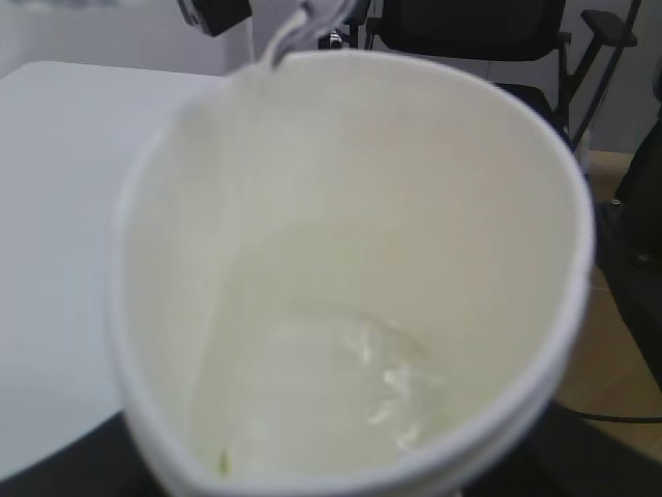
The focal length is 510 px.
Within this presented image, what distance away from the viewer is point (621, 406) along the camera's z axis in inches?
43.49

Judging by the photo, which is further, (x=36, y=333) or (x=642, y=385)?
(x=642, y=385)

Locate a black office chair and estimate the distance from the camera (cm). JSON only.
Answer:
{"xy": [486, 42], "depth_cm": 144.6}

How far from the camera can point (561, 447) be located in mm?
71

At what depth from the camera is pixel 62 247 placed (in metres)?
0.408

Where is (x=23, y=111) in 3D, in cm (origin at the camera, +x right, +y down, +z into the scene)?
(-35.2, -13.8, 58.8)

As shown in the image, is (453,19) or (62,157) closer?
(62,157)

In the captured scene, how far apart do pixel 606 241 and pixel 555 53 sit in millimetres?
1410

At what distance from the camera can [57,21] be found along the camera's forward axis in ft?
2.502

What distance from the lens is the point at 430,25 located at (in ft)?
4.685

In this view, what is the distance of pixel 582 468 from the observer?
0.217 feet

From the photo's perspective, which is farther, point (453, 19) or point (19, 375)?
point (453, 19)

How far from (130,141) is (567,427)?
54.1 centimetres

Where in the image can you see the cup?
(352, 290)

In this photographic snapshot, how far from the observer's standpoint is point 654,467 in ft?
0.218

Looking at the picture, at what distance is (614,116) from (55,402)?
197.0 centimetres

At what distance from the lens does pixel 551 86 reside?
1.688 metres

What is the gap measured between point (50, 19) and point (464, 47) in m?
1.091

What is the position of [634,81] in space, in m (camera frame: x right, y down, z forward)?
(1.017, -0.504, 1.722)
